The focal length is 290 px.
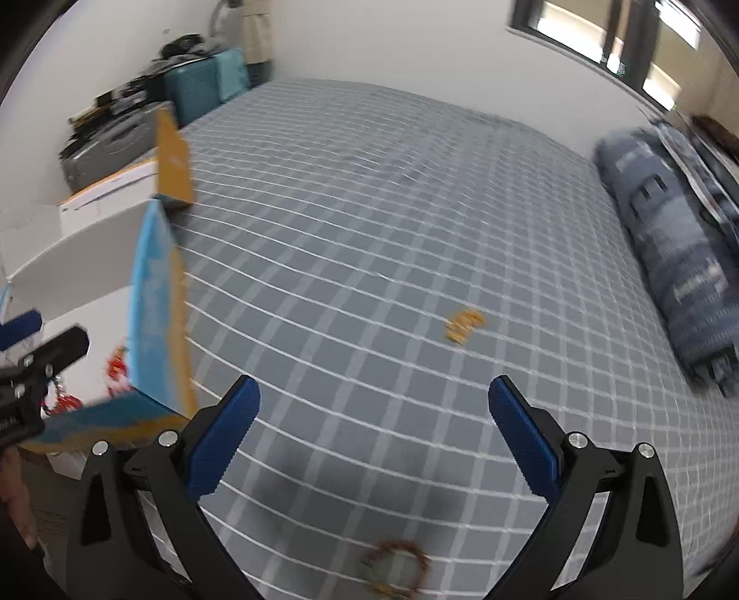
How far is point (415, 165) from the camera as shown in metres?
0.594

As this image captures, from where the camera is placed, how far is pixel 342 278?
35.2 cm

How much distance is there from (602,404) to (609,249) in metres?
0.461

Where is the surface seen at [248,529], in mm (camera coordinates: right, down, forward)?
(-110, 196, 166)

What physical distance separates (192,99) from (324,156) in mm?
701

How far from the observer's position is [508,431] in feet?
0.293

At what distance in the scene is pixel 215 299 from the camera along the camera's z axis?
305 mm

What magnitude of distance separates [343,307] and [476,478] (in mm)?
233

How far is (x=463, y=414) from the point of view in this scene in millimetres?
259

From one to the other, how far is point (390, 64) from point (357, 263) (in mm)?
953

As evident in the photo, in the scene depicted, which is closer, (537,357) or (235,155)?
(537,357)

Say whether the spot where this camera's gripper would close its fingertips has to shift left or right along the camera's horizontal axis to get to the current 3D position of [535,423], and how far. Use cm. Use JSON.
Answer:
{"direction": "right", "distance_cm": 4.9}

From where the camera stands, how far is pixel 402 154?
2.041 ft

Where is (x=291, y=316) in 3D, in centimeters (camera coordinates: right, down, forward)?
(-9.5, 1.8, 30.6)

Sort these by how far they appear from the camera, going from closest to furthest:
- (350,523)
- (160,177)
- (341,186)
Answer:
(350,523), (160,177), (341,186)

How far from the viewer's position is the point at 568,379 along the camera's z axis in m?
0.292

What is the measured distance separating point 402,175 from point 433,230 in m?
0.189

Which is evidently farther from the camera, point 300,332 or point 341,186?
point 341,186

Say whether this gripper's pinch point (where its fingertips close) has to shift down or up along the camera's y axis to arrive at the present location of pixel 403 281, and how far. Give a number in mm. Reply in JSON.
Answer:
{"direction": "up", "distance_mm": 61}

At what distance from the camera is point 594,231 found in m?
0.552

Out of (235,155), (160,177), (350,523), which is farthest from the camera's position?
(235,155)

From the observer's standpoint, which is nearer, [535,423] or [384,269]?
[535,423]

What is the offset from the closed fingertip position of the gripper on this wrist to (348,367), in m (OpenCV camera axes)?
(-0.029, 0.030, 0.149)

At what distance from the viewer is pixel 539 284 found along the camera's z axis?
0.400m

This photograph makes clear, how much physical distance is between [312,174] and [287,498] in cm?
54.0

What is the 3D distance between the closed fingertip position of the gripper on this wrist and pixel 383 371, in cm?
15.5

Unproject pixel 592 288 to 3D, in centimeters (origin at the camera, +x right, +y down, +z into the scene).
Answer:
(39.9, -2.3, 41.5)
